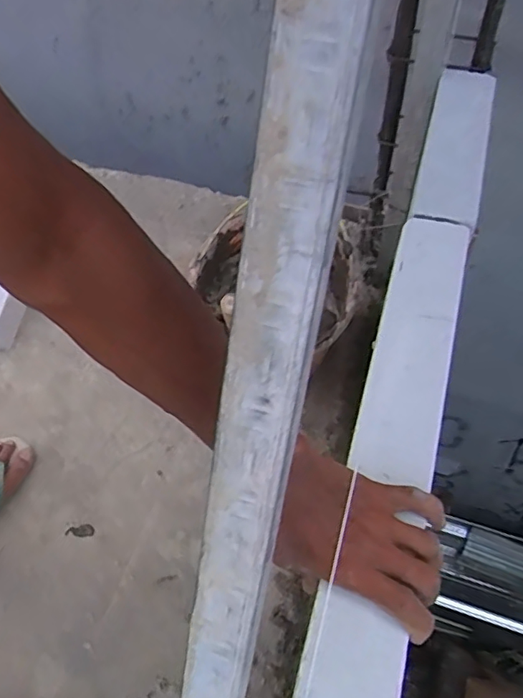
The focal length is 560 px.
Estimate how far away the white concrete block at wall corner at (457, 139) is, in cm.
69.9
